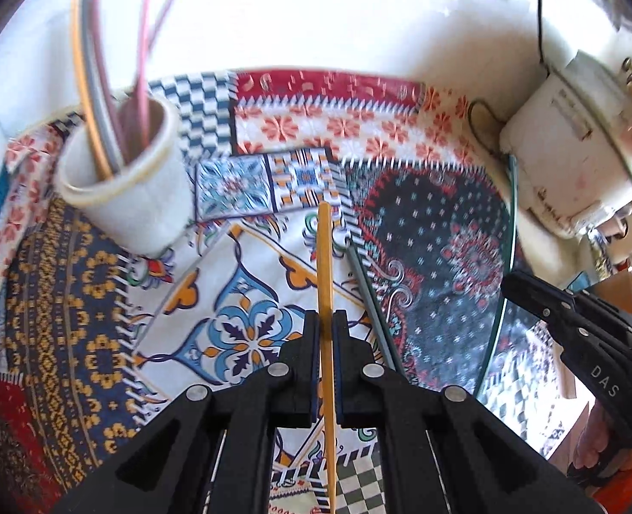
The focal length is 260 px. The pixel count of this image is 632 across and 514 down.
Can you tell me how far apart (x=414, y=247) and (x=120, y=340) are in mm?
268

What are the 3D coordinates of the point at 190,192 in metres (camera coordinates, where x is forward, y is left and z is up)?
(0.201, 0.107, 0.054)

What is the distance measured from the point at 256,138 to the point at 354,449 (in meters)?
0.297

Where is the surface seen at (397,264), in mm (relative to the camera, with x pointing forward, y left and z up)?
(228, -72, -7)

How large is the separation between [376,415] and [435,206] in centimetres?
25.1

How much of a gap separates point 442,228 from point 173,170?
25.2cm

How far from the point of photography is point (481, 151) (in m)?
0.342

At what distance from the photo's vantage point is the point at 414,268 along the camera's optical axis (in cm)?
23.0

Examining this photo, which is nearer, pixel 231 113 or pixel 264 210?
pixel 264 210

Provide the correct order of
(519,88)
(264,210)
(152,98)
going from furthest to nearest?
(519,88) → (264,210) → (152,98)

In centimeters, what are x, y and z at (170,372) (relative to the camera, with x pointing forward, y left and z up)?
(15.6, 10.5, -8.3)

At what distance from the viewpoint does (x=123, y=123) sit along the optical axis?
13.0 cm

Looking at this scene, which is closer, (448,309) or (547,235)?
(448,309)

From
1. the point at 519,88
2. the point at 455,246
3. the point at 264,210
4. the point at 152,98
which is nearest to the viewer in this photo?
the point at 152,98

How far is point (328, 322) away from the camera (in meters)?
0.123

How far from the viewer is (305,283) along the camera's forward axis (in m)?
0.204

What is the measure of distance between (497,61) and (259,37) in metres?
0.342

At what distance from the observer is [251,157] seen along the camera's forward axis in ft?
0.780

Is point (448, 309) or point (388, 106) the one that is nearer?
point (448, 309)

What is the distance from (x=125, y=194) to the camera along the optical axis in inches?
4.39

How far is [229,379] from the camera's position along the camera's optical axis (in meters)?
0.165

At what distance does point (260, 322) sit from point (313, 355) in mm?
105

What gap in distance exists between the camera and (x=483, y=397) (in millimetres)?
196
